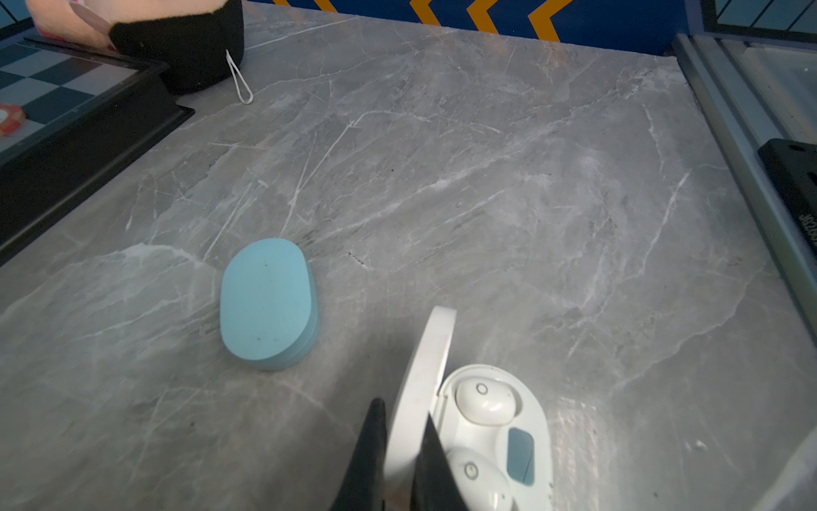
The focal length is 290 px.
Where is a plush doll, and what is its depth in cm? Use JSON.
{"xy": [188, 34], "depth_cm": 22.8}
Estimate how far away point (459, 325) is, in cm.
15.0
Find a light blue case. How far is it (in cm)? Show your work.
Position in the image: (268, 284)
Opposite edges: (269, 239), (269, 369)
Apparent size = 369 − 239 = 130 px
True size ≈ 5.9 cm
Depth = focal length × true size / apparent size = 290 × 5.9 / 130 = 13.2 cm
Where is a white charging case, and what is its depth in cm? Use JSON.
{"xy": [515, 446], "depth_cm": 9.5}
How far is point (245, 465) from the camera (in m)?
0.12
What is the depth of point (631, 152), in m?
0.23
